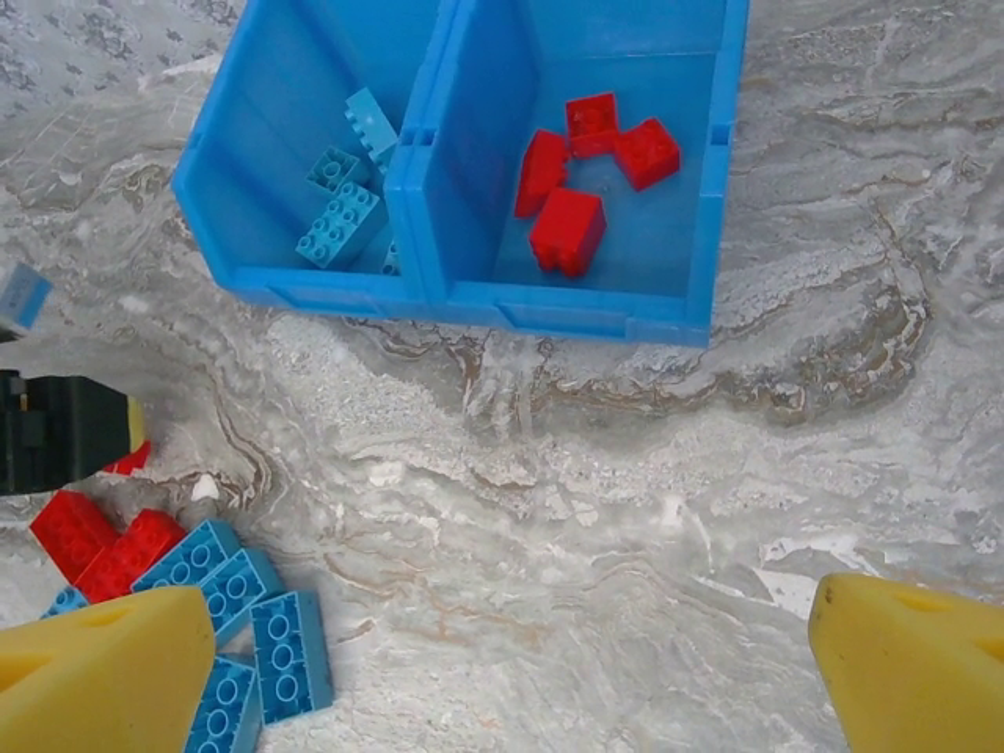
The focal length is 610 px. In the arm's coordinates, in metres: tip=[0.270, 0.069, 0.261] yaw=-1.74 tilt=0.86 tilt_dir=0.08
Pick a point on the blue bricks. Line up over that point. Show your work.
Blue bricks: pixel (342, 220)
Where the gripper would land: (642, 620)
Offset right in the image ≈ -0.176 m
Offset up in the image ≈ 0.261 m
Image right, in the arm's axes = (cos(yaw), sin(yaw)) = (cos(-1.74), sin(-1.74)) = (-0.168, -0.986)
Image up, in the arm's axes = (-sin(yaw), cos(yaw)) = (0.986, -0.168)
Move = offset right × image right + offset up × image up = -0.176 × (-0.168, -0.986) + 0.261 × (0.986, -0.168) = (0.287, 0.130) m
Goal = tip + move = (0.270, 0.069) + (0.287, 0.130) = (0.557, 0.199) m
Length of the move = √(0.287² + 0.130²) = 0.315 m
Lined up before the move (within 0.02 m)? 0.315 ≥ 0.02, so no
